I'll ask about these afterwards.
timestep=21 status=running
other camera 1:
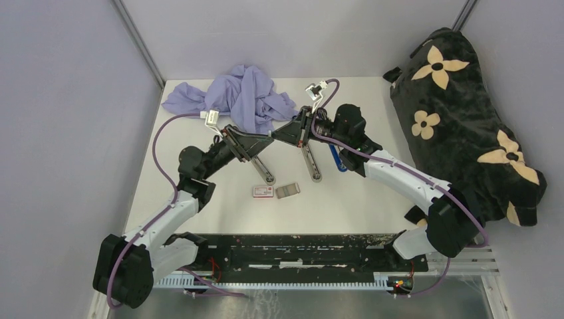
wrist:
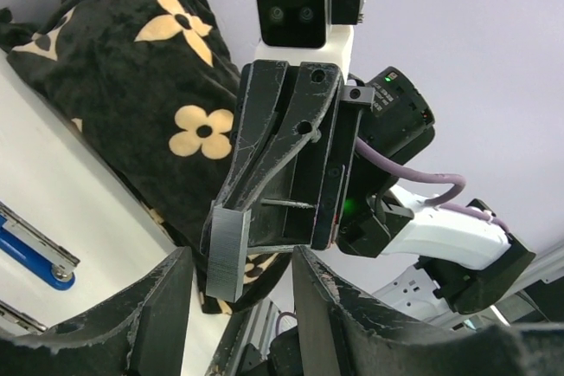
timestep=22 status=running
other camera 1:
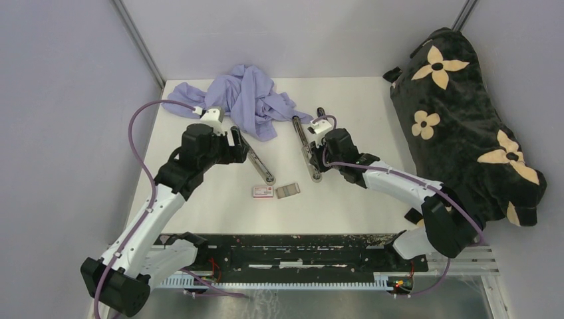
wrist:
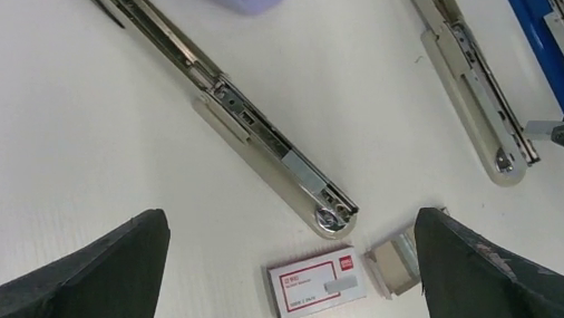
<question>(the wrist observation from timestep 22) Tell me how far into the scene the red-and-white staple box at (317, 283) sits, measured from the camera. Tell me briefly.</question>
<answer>Roughly 35.1 centimetres from the viewpoint.</answer>
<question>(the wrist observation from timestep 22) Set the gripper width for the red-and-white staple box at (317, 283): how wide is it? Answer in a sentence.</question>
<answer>I'd say 3.9 centimetres.</answer>
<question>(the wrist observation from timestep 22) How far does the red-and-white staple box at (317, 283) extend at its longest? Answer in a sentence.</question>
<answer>I'd guess 7.2 centimetres.</answer>
